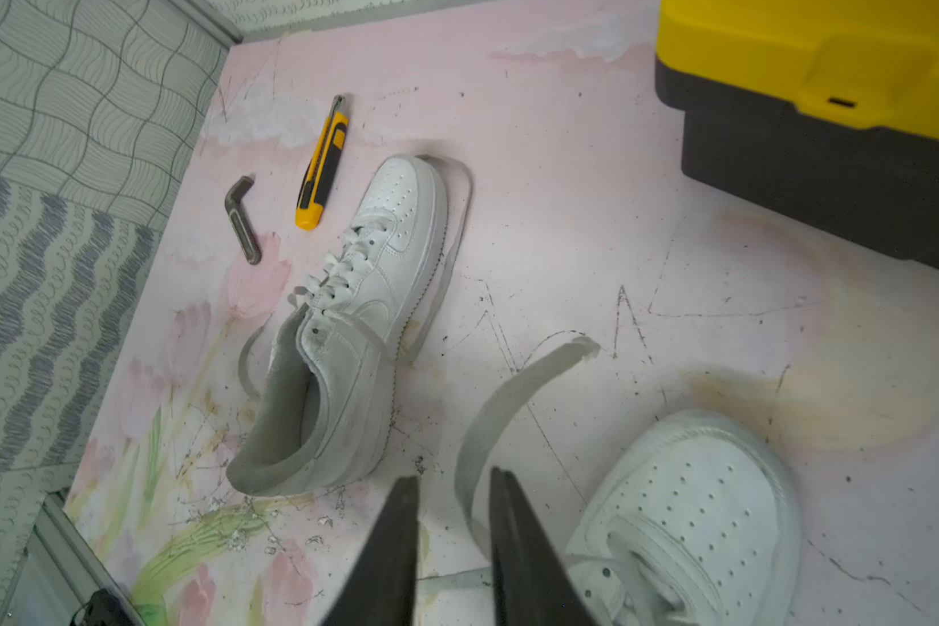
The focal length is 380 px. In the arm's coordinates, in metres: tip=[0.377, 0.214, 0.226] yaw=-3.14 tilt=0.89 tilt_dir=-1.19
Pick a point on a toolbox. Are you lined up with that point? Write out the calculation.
Toolbox: pixel (833, 30)
Where the gripper would land if it went straight down: (571, 448)
Gap right in the image ≈ 0.119 m
Gap up in the image ≈ 0.131 m
Image right, in the arm's axes = (cos(yaw), sin(yaw)) = (cos(-3.14), sin(-3.14)) = (-1.000, -0.002)
Image up, in the arm's axes = (-sin(yaw), cos(yaw)) = (0.002, -1.000)
Move = gap right × image right + gap up × image up = 0.119 × (-1.000, -0.002) + 0.131 × (0.002, -1.000) = (-0.119, -0.131) m
New position = tip + move = (0.377, 0.214) + (-0.119, -0.131) = (0.258, 0.083) m
Length of the move = √((-0.119)² + (-0.131)²) = 0.177 m
Lined up (within 0.02 m)? 0.177 ≥ 0.02, so no
